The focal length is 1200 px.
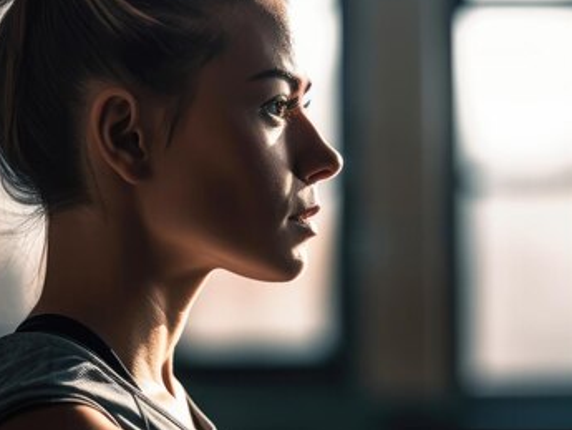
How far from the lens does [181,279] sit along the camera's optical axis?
825mm

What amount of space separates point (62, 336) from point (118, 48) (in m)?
0.19

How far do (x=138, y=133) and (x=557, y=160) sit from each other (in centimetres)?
323

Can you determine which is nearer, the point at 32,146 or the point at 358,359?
the point at 32,146

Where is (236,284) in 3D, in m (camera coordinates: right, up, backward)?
(-0.16, -0.23, -3.92)

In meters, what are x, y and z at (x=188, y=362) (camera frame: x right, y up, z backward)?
(-0.32, -0.48, -3.86)

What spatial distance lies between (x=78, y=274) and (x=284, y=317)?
122 inches

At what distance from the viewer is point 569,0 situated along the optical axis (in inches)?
150

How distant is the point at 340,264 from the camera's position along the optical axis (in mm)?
3857

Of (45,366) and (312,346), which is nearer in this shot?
(45,366)

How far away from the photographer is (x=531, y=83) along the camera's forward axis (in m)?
3.81

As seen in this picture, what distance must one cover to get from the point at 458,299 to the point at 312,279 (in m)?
0.47

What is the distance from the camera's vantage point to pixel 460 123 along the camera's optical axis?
12.6 ft

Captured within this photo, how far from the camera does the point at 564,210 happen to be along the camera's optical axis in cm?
388

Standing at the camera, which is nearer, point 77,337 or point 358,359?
point 77,337

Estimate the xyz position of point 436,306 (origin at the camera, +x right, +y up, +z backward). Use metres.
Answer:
(0.48, -0.29, -3.81)

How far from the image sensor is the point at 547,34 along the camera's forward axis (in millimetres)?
3836

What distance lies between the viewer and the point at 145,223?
80 cm

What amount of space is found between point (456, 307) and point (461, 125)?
583mm

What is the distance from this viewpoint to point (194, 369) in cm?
386

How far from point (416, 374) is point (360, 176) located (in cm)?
65
